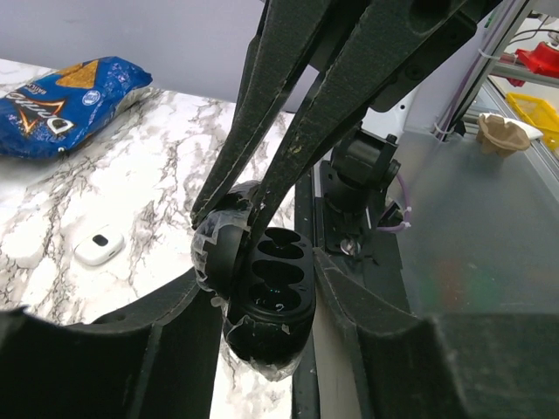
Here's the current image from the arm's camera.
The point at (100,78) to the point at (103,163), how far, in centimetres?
approx 14.7 centimetres

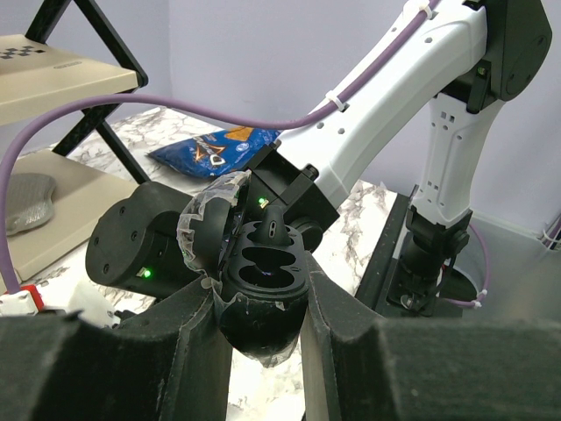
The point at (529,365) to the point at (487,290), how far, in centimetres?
approx 65.5 centimetres

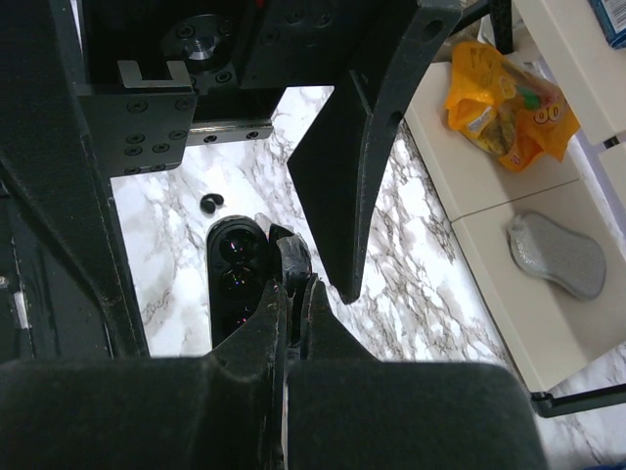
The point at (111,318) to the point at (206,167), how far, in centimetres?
approx 36.2 centimetres

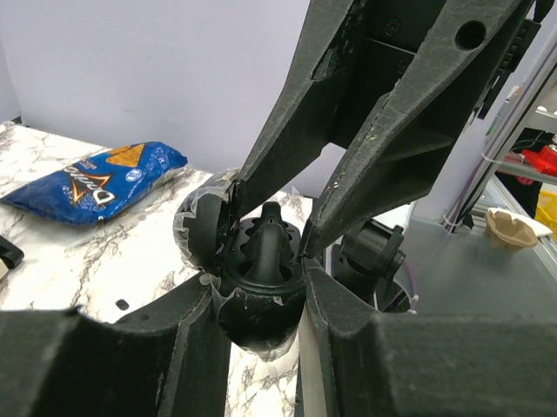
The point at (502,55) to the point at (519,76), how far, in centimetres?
approx 65.7 centimetres

